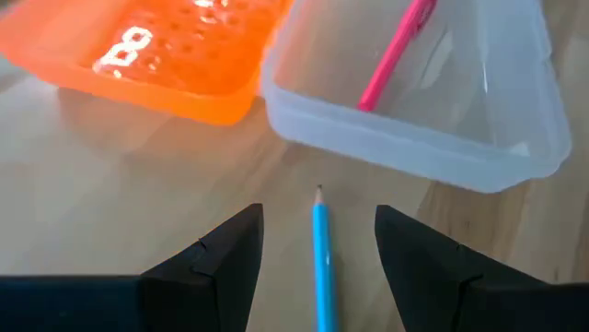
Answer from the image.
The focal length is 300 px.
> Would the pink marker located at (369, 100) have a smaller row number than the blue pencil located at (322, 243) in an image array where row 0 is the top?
yes
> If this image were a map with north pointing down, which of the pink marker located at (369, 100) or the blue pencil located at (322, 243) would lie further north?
the blue pencil
